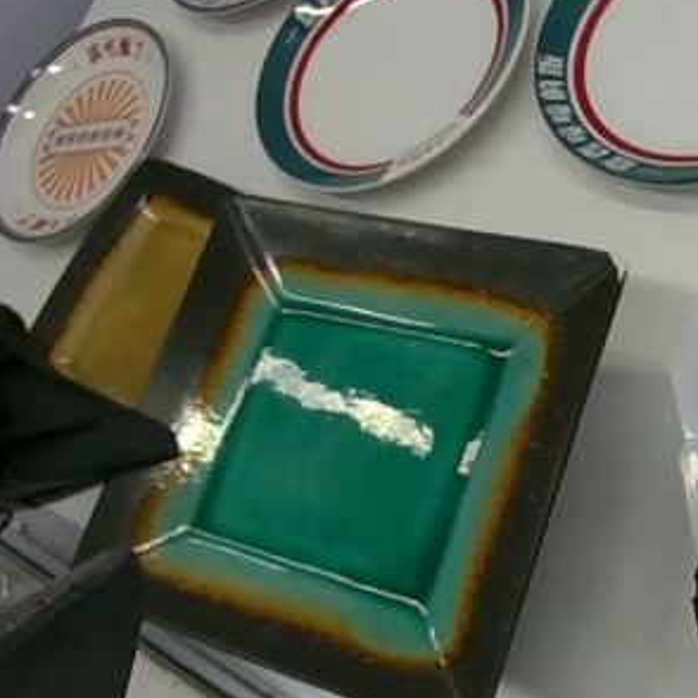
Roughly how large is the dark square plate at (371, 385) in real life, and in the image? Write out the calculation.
True span ≈ 20.0 cm
Opposite edges: (274, 666), (411, 226)
Span in pixels = sqrt((411 - 274)^2 + (666 - 226)^2) = 461 px
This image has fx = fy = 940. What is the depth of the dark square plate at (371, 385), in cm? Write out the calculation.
Depth = focal length * true span / span in pixels = 940 * 20.0 / 461 = 40.8 cm
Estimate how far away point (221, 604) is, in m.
0.407
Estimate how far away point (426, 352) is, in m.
0.408
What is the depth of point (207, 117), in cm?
67.5
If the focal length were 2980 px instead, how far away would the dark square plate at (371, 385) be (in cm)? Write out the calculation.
Depth = focal length * true span / span in pixels = 2980 * 20.0 / 461 = 129.3 cm
